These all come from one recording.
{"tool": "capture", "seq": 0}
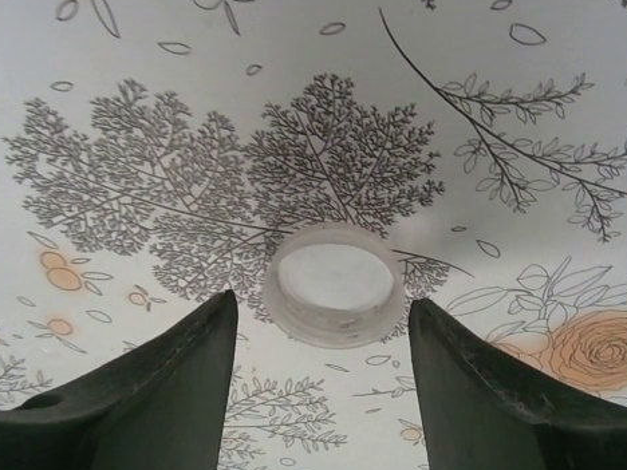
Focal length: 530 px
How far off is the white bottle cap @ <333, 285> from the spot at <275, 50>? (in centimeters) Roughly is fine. 7 centimetres
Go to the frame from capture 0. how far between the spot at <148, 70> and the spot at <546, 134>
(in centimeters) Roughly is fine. 10 centimetres
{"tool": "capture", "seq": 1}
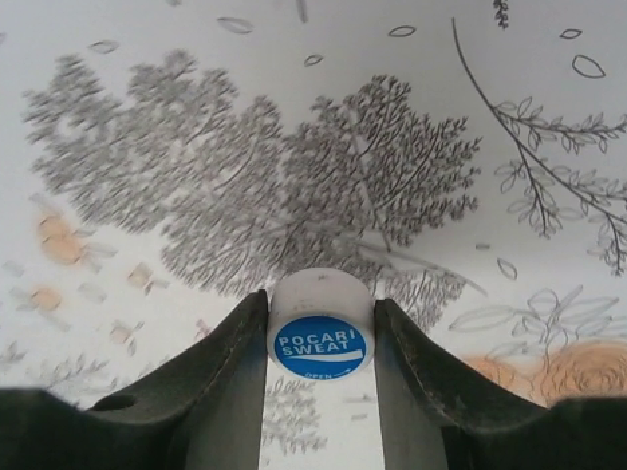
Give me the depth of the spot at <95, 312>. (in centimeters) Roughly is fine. 18 centimetres
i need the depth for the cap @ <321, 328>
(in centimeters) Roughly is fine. 13 centimetres
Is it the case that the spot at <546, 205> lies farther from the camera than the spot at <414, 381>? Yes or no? yes
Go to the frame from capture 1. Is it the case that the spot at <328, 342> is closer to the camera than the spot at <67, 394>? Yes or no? yes
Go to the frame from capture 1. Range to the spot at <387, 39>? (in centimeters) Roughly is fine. 12 centimetres
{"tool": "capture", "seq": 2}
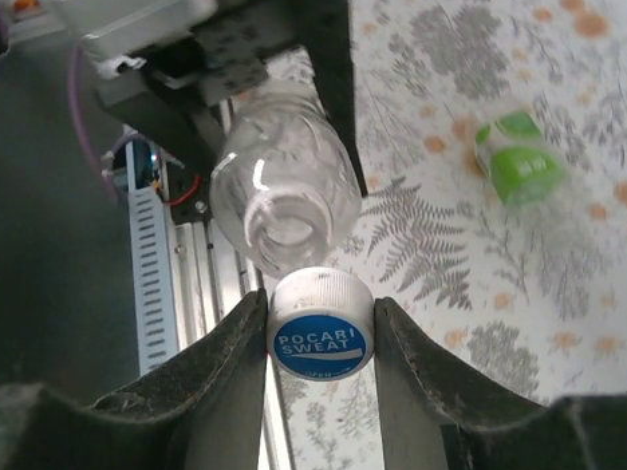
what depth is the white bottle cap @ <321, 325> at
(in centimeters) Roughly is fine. 13 centimetres
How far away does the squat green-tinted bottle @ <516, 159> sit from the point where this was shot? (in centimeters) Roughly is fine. 48 centimetres
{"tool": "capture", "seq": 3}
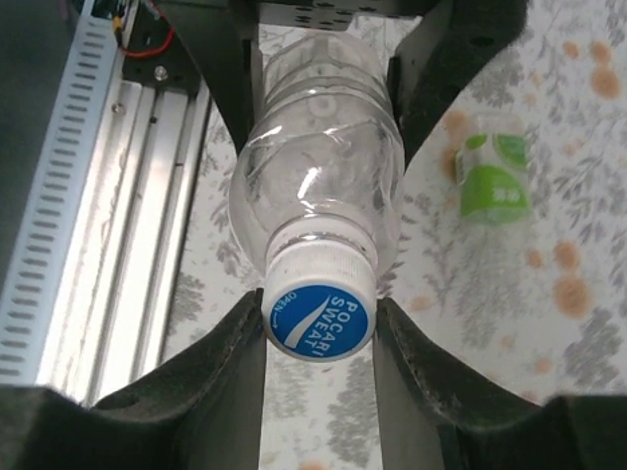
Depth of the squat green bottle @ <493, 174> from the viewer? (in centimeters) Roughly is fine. 47 centimetres
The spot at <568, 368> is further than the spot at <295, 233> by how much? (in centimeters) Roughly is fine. 35 centimetres
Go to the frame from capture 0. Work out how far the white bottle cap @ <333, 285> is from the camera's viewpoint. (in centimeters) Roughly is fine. 16 centimetres
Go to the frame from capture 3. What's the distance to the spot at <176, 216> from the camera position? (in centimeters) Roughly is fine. 47 centimetres
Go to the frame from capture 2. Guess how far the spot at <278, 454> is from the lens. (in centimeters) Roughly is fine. 46 centimetres
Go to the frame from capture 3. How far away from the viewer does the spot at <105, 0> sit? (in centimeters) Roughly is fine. 51 centimetres
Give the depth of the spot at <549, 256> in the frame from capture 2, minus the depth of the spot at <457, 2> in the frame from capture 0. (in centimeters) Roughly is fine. 38 centimetres
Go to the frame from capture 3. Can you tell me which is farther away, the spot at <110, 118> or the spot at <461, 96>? the spot at <461, 96>
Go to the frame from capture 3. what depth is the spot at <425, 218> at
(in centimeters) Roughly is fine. 51 centimetres
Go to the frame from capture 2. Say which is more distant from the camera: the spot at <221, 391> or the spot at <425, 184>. the spot at <425, 184>
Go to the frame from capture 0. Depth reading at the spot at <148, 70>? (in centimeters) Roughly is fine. 13 centimetres
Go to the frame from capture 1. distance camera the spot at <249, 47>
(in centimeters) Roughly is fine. 12 centimetres
